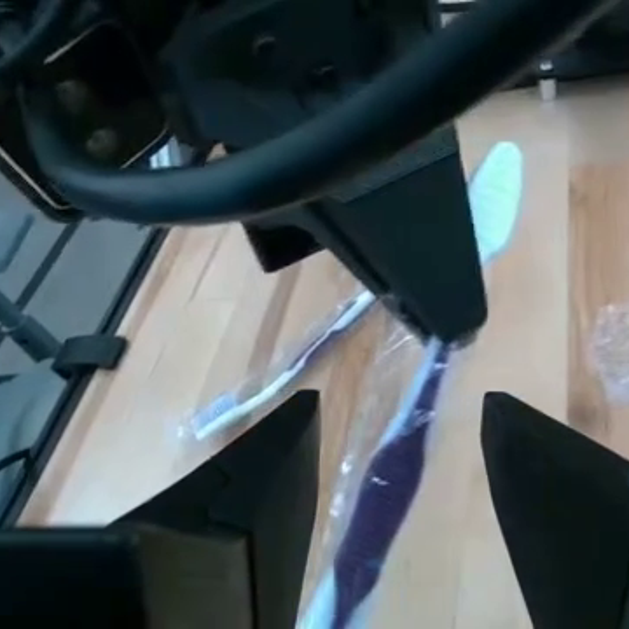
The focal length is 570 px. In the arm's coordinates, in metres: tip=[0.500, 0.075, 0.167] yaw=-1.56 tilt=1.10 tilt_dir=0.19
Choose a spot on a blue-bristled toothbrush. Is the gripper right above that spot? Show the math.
Blue-bristled toothbrush: pixel (210, 421)
Going straight down, the gripper lands at: (418, 442)
Gap right in the picture: about -0.151 m
Gap up in the picture: about 0.113 m
Picture right, in the arm's axes = (cos(yaw), sin(yaw)) = (cos(-1.56), sin(-1.56)) = (0.011, -1.000)
Picture up, in the arm's axes = (-sin(yaw), cos(yaw)) = (1.000, 0.011)
Move = gap right * picture right + gap up * picture up = -0.151 * (0.011, -1.000) + 0.113 * (1.000, 0.011) = (0.111, 0.152) m
New position = tip + move = (0.500, 0.075) + (0.111, 0.152) = (0.611, 0.227) m
Length of the move = sqrt(0.111^2 + 0.152^2) = 0.188 m
Lined up (within 0.02 m)? 0.188 >= 0.02, so no
